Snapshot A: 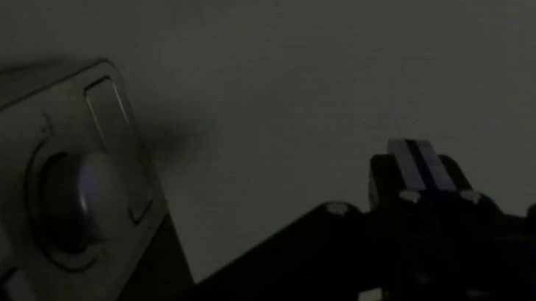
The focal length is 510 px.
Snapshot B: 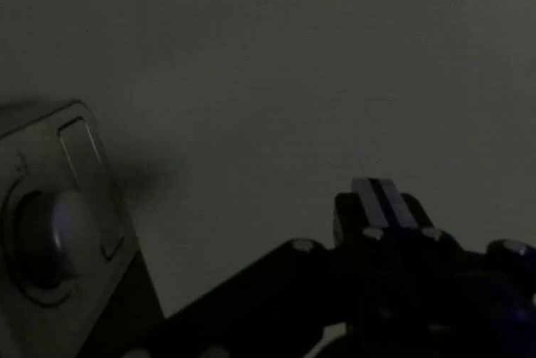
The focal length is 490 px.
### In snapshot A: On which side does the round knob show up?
left

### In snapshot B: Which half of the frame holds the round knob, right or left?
left

